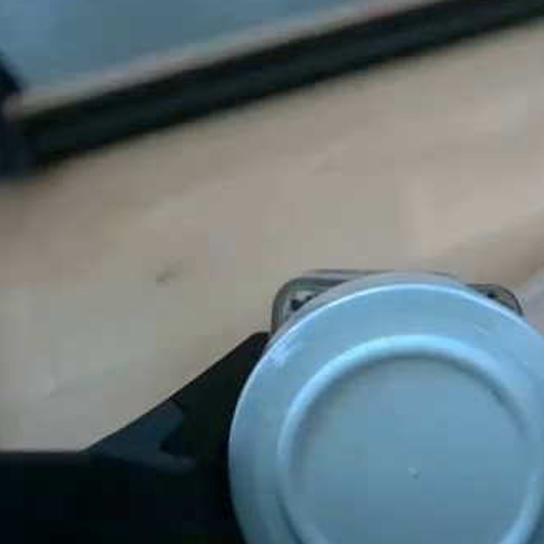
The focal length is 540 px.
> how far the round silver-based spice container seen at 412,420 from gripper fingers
0.045m
